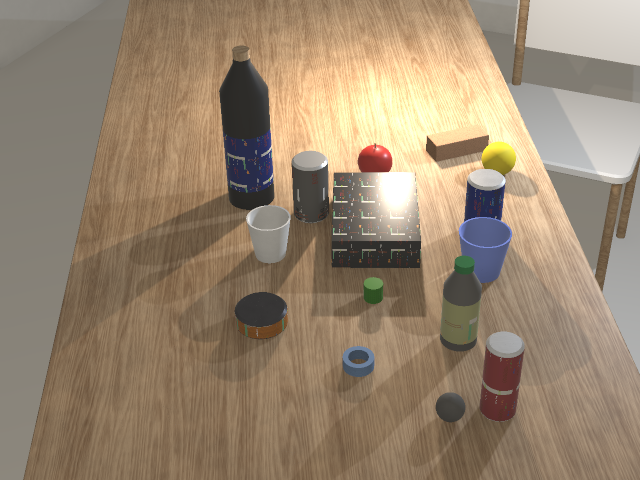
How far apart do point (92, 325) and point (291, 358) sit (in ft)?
1.113

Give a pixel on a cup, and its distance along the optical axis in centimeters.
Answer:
(485,236), 173.6 centimeters

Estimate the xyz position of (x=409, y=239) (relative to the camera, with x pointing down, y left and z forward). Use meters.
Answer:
(-0.001, -0.153, 1.720)

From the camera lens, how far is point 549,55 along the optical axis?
4.185 m

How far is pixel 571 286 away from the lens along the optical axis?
5.575ft

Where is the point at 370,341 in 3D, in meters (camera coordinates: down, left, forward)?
(0.162, -0.080, 1.599)

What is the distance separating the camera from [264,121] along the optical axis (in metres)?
1.811

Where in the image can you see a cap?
[373, 290]

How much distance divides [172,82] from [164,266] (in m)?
0.701

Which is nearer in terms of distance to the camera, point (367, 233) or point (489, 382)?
point (489, 382)

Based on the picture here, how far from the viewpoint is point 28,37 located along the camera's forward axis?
14.117 feet

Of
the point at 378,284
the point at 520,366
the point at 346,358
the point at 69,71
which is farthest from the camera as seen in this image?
the point at 69,71

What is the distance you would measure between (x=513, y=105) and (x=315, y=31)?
594 mm

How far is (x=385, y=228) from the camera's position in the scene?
1747 mm

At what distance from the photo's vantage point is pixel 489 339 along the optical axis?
1.399 m

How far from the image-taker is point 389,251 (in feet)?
5.672

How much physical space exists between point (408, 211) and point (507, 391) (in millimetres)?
470

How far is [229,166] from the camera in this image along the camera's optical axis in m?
1.865

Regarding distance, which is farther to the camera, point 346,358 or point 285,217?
point 285,217
